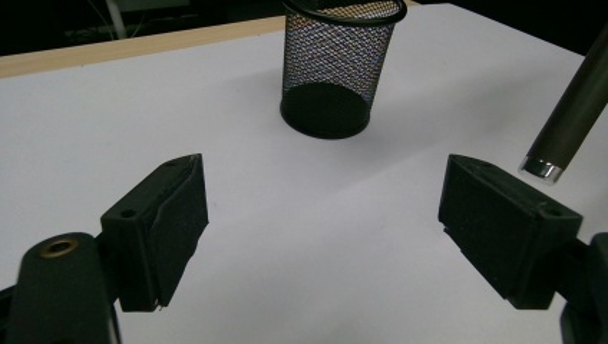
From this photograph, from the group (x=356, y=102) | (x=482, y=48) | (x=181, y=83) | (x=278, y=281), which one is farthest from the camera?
(x=482, y=48)

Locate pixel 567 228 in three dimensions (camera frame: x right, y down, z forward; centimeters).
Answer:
(5.7, 1.2, 6.6)

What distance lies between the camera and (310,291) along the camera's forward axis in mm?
169

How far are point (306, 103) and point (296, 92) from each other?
1.2cm

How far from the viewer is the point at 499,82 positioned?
1.186 ft

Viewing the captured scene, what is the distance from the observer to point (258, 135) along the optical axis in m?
0.257

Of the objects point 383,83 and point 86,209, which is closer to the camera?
point 86,209

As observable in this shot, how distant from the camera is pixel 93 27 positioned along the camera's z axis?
1.498 meters

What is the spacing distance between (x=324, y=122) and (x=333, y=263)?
0.117m

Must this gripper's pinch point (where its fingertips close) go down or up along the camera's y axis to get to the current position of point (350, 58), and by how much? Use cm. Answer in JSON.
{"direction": "up", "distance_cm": 8.4}

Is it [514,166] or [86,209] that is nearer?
[86,209]

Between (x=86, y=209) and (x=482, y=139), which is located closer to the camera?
(x=86, y=209)

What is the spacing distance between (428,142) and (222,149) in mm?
174

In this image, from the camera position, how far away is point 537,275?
70 millimetres

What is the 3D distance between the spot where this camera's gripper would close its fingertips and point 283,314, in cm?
8.4

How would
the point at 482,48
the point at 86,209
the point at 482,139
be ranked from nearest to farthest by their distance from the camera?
the point at 86,209 → the point at 482,139 → the point at 482,48

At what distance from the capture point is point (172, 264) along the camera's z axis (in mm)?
80

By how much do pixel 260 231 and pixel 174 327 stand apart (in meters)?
0.068

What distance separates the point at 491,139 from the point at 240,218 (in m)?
0.235

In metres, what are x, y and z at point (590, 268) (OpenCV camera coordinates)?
(0.057, 0.019, 0.061)

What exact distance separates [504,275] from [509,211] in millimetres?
16

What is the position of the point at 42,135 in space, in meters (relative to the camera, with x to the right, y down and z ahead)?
(-0.198, -0.027, 0.234)

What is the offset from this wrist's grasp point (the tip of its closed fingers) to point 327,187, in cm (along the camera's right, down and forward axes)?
(0.7, 0.5, 11.1)

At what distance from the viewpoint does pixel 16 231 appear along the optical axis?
0.579 feet

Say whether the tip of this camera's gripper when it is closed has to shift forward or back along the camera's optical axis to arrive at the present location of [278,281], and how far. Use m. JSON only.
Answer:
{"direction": "forward", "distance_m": 0.058}

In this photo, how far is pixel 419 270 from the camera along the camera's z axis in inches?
7.23

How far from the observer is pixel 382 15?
0.234m
